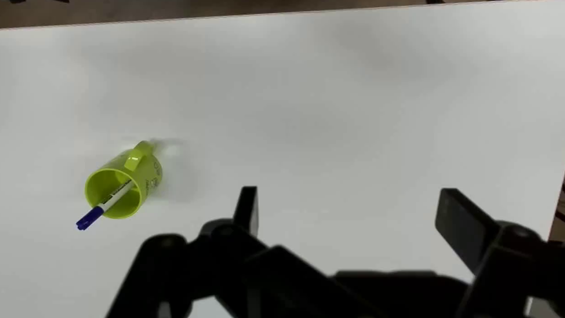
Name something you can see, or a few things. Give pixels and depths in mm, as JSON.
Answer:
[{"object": "marker", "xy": [113, 198], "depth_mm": 528}, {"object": "mug", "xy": [151, 174], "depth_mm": 551}]

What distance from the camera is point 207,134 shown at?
57.4 cm

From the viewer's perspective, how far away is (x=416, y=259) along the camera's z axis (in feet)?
2.18

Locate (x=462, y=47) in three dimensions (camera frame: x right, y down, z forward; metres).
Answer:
(0.284, -0.176, 0.524)

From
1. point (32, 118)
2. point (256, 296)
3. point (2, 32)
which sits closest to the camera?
point (256, 296)

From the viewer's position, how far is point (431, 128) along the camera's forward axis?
22.45 inches

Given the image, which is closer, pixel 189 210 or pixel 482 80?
pixel 482 80

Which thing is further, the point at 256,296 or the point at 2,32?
the point at 2,32

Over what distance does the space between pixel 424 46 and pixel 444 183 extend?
249mm

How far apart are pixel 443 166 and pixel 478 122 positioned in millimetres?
94

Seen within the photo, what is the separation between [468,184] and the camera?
0.61 metres

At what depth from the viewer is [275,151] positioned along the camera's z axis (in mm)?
585

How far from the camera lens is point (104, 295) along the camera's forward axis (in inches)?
27.39

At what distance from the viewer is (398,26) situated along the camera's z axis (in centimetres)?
51.3

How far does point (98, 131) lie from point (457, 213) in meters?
0.58

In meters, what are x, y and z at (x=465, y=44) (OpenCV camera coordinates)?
(0.288, -0.180, 0.522)

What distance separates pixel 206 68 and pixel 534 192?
62.9 centimetres

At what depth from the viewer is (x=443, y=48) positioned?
524 millimetres
